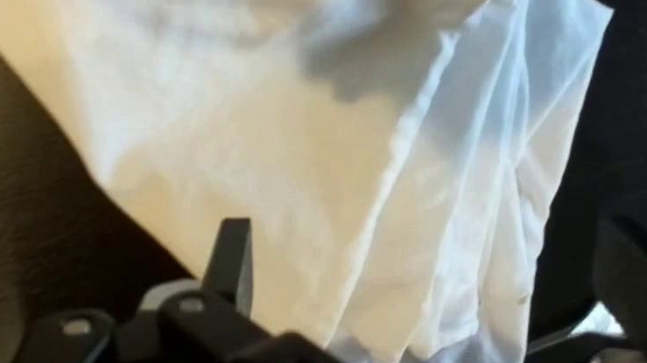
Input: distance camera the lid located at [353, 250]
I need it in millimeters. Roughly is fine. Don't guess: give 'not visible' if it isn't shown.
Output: not visible
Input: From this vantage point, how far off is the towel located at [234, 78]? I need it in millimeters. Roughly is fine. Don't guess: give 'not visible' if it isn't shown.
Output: 271 mm
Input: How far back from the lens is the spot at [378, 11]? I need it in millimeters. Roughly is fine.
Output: 275 mm
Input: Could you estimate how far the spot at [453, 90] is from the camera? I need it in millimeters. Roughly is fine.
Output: 289 mm
